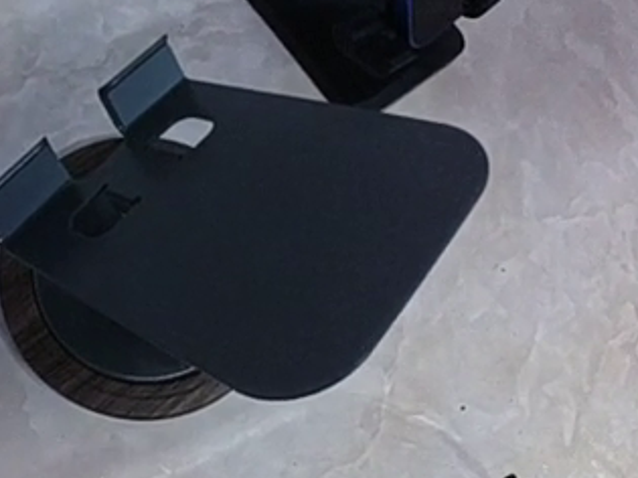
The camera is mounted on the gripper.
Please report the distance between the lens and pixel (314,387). Close to 0.106 metres.
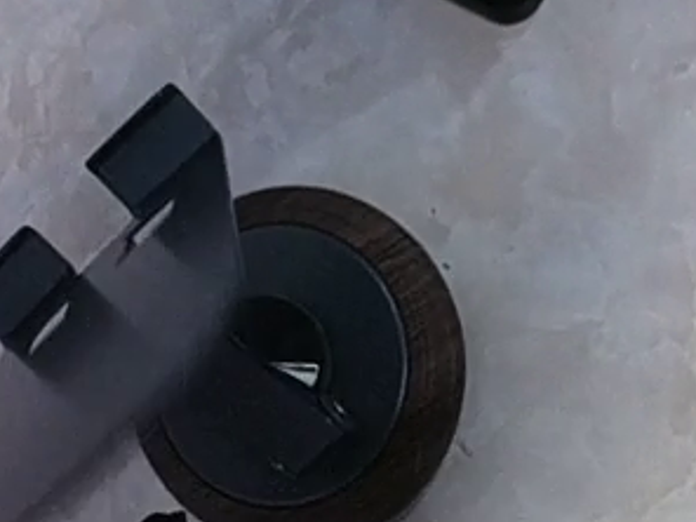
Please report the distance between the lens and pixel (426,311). Close to 0.196 metres.
